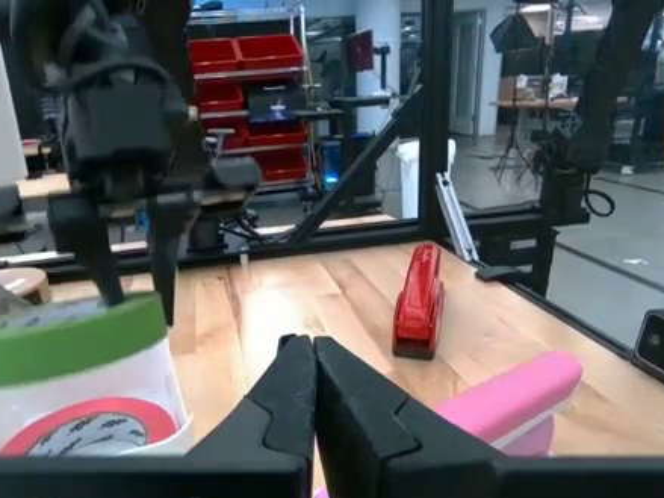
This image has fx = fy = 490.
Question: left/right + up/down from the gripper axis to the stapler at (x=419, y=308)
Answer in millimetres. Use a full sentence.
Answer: The gripper should go 130 millimetres to the right and 130 millimetres down.

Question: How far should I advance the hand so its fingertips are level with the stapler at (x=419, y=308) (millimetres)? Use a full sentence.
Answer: Ignoring sideways offset, the stapler at (x=419, y=308) is ahead of the fingertips along the approach axis by 330 millimetres.

